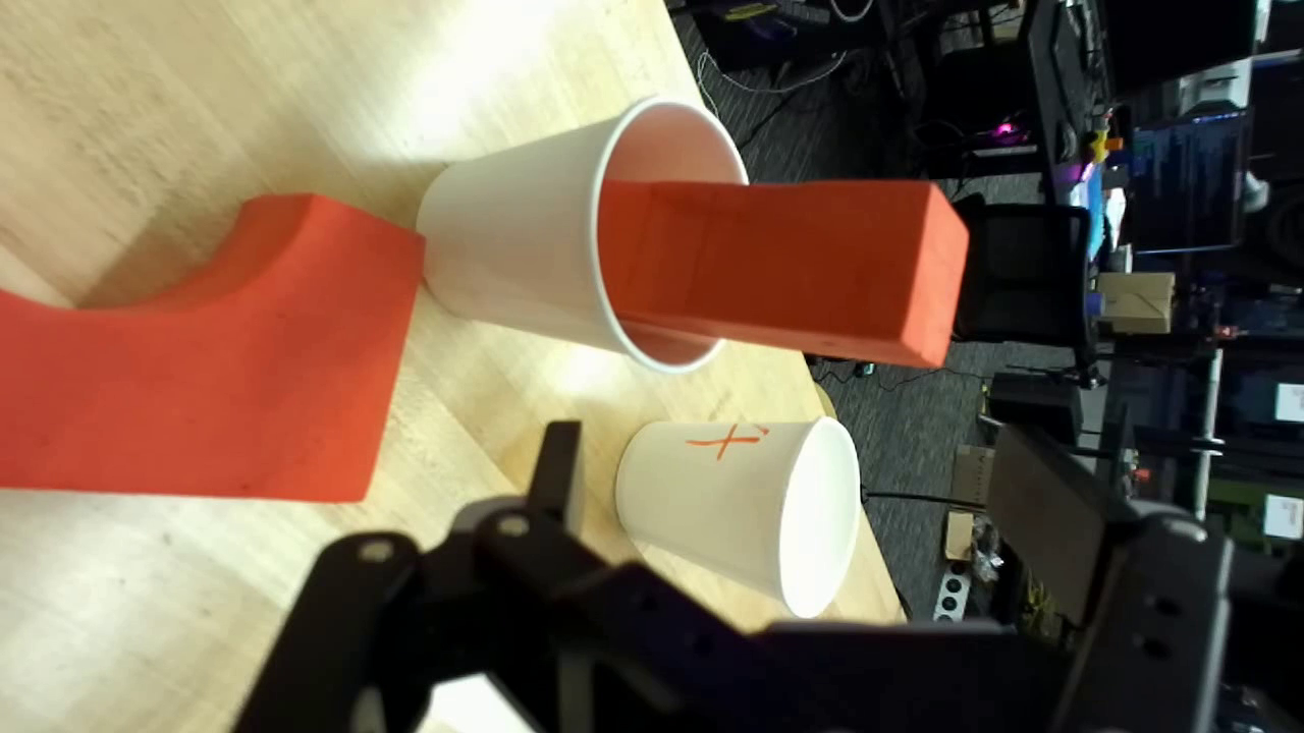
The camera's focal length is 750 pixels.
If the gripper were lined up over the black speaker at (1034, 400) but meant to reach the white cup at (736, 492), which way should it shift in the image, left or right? left
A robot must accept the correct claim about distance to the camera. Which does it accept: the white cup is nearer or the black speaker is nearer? the white cup is nearer
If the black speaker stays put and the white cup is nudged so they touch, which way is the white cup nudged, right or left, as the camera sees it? right
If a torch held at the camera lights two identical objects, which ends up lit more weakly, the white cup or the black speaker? the black speaker
